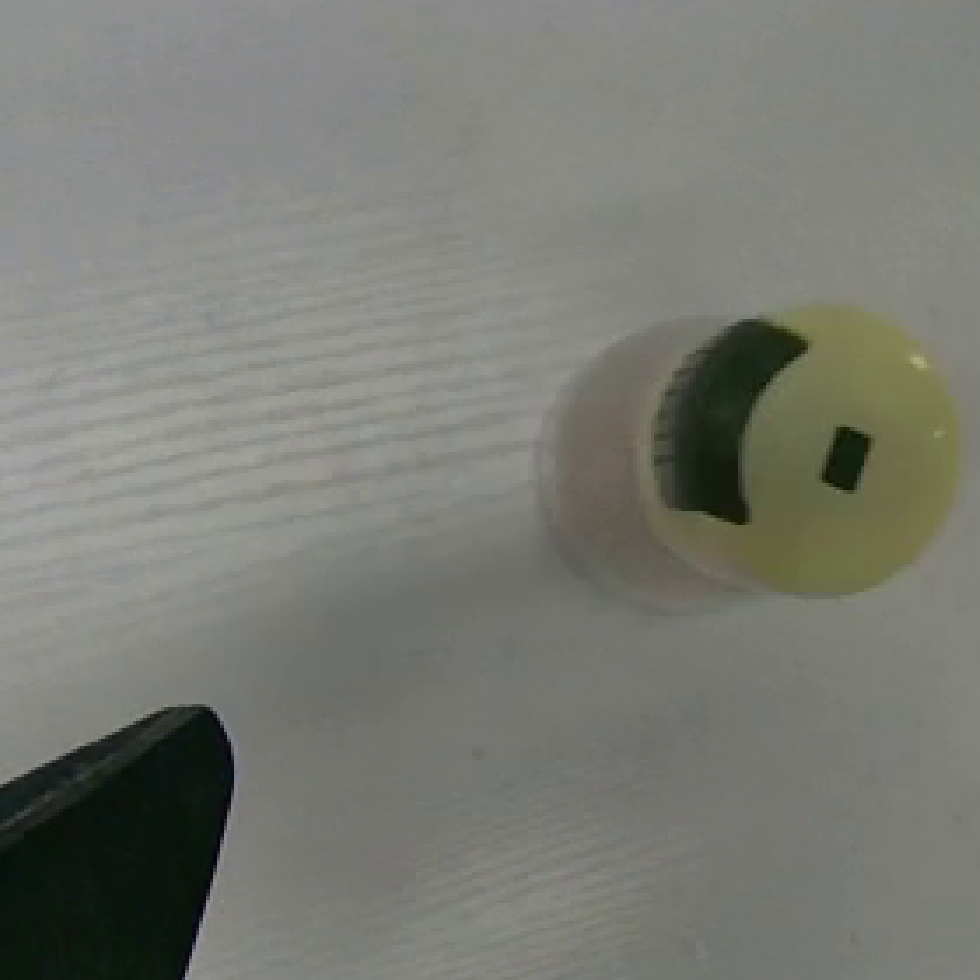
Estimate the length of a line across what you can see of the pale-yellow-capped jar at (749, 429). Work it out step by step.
True size ~ 4.1 cm
Edges: (741, 321), (761, 590)
Size in the image = sqrt((761 - 741)**2 + (590 - 321)**2) = 270 px
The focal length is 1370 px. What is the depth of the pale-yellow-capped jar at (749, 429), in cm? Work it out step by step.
Distance = focal length * true size / size in the image = 1370 * 4.1 / 270 = 20.8 cm
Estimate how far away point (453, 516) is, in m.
0.302
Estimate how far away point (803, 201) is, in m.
0.317
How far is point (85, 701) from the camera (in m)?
0.287
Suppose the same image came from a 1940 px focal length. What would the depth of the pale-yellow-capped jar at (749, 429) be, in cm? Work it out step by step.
Distance = focal length * true size / size in the image = 1940 * 4.1 / 270 = 29.5 cm
